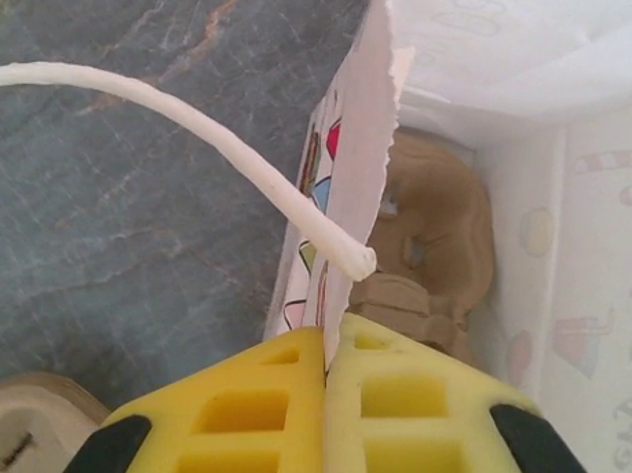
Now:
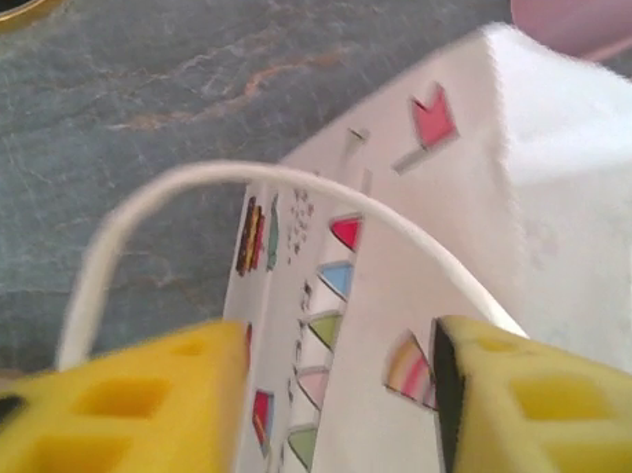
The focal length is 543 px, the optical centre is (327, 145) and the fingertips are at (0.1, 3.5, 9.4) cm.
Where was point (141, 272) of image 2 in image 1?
[149, 249]
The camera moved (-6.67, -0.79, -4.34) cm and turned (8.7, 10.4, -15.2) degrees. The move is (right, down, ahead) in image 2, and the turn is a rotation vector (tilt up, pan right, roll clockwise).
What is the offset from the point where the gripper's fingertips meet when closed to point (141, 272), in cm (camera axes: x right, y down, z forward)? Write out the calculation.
Match in image 1: (149, 249)
Lens distortion: small
Corrected for the turn = (149, 249) rotated by (-8.7, -10.4, 15.2) degrees = (-13, 278)
Disparity in x = -13 - 141 = -154 px
Pixels from centre = -13 - 327 = -340 px
Depth = (focal length × move right - pixels from centre × move ahead) / disparity = (543 × (-6.67) - (-340) × (-4.34)) / (-154) = (-3621.81 - 1475.6) / (-154) = -5097.41 / (-154) = 33.1 cm
Right of the camera = (x - centre x) × depth / focal length = (141 - 327) × 33.1 / 543 = -11.3 cm
Down from the camera = (y - centre y) × depth / focal length = (272 - 145) × 33.1 / 543 = 7.7 cm
From the fingertips = (right, down, depth) - fingertips = (-11.3, 7.7, 33.1) - (0.1, 3.5, 9.4) = (-11.4, 4.2, 23.7) cm
Between the fingers? no
